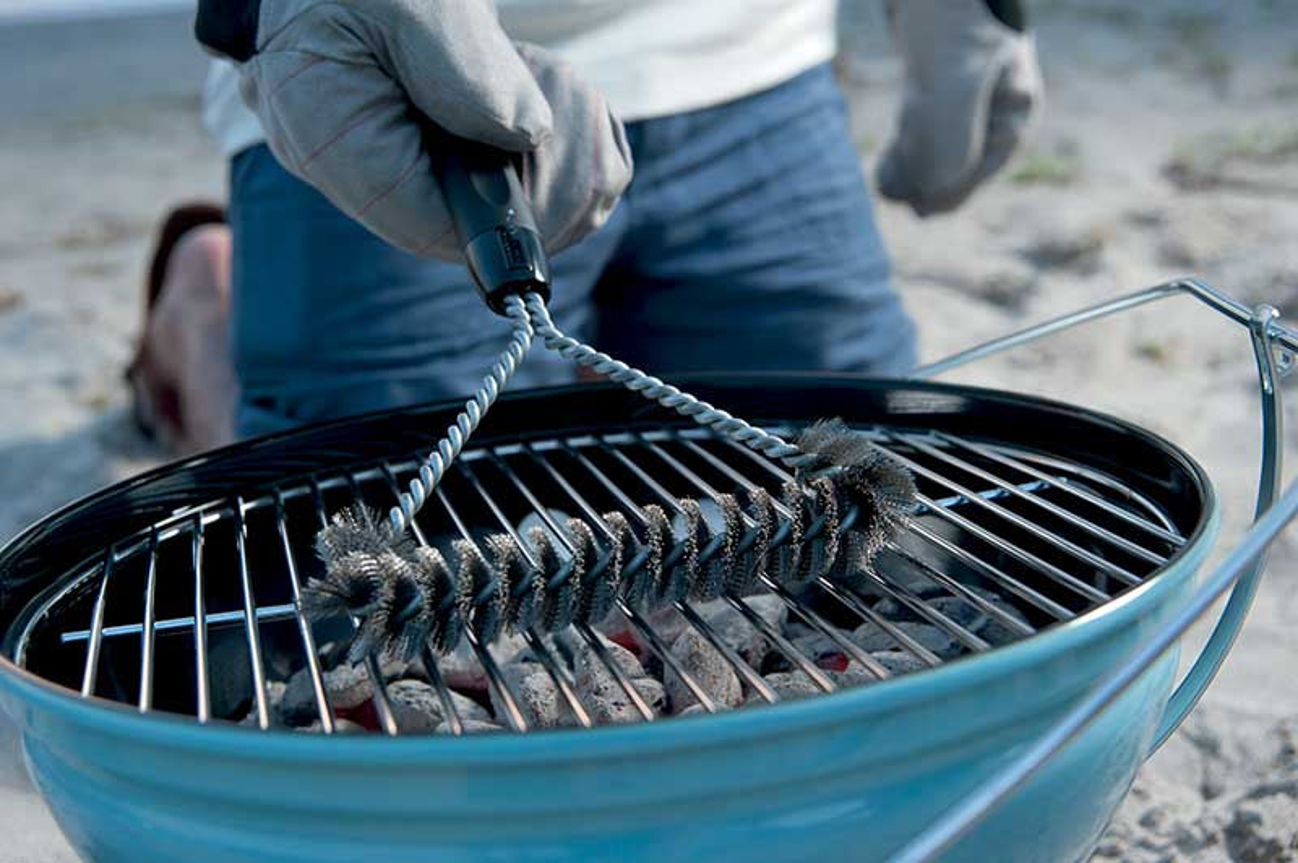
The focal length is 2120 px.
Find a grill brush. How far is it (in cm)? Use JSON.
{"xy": [628, 557], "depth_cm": 62.7}
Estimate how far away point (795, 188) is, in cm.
103.4
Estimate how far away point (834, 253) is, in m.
1.036
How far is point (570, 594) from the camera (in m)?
0.605
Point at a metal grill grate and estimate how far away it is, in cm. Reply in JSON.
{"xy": [260, 558], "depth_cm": 72.3}
